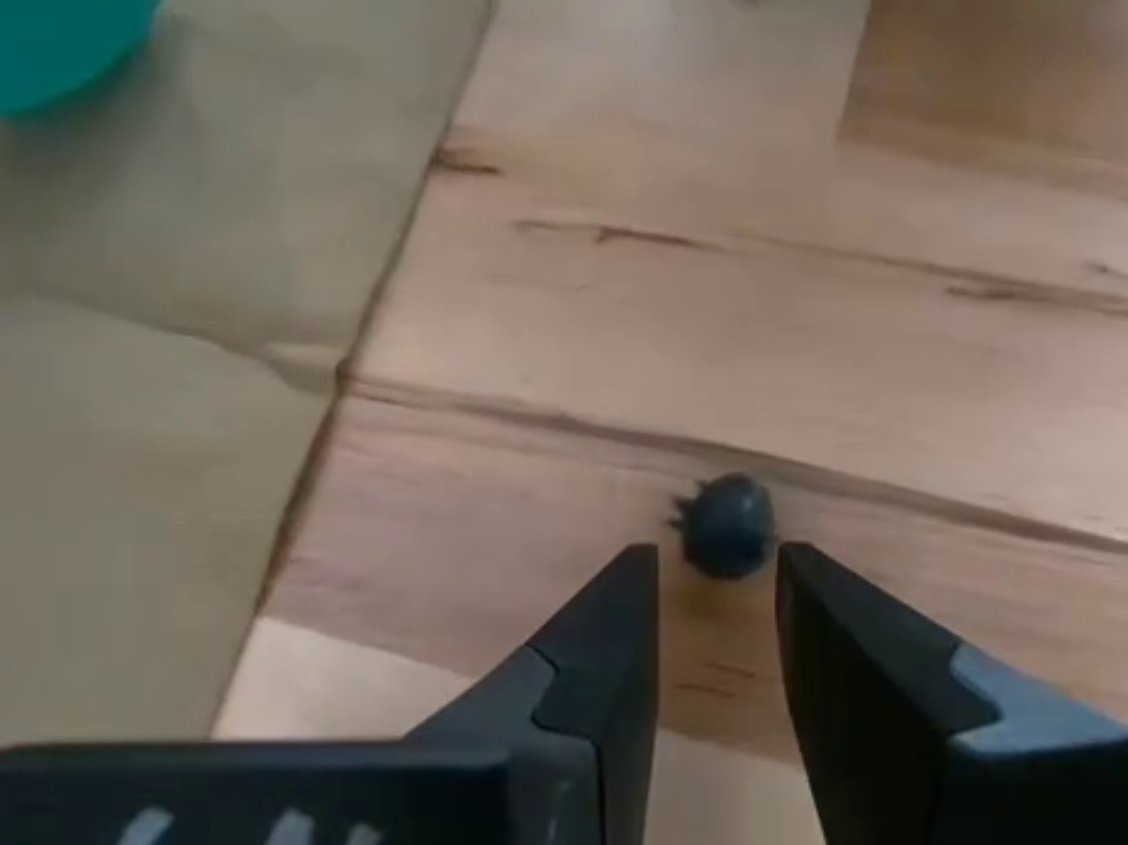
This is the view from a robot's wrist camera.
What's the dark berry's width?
1.5 centimeters.
